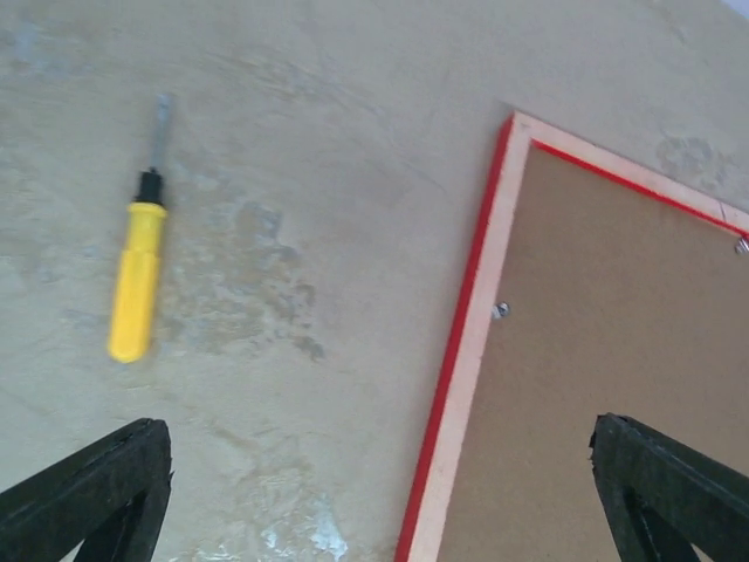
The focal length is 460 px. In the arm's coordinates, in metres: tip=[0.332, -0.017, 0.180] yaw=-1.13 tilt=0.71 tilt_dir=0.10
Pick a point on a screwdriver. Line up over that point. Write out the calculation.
Screwdriver: at (129, 334)
Going straight down, the gripper lands at: (300, 408)
Error right in the image ~ -0.087 m
Error up in the image ~ 0.038 m
Image right, in the arm's axes = (cos(yaw), sin(yaw)) = (cos(-1.13), sin(-1.13)) = (0.427, -0.904)
Image up, in the arm's axes = (-sin(yaw), cos(yaw)) = (0.904, 0.427)
Move = error right * image right + error up * image up = -0.087 * (0.427, -0.904) + 0.038 * (0.904, 0.427) = (-0.003, 0.095) m
New position = tip + move = (0.332, -0.017) + (-0.003, 0.095) = (0.329, 0.078) m
Distance to move = sqrt((-0.003)**2 + 0.095**2) = 0.095 m
Lined up already (within 0.02 m)? 0.095 >= 0.02, so no
